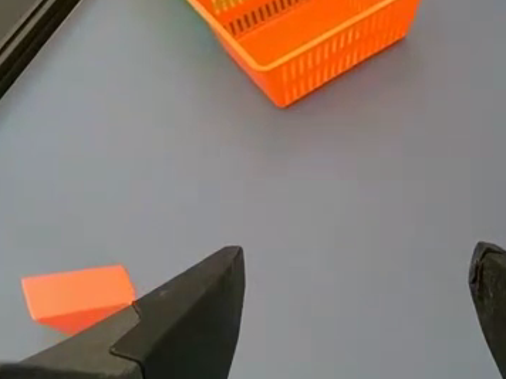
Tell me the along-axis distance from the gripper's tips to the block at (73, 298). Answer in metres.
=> Around 0.124 m forward.
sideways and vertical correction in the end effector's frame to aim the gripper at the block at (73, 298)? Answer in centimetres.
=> Move 14.6 cm to the left and 8.9 cm down.
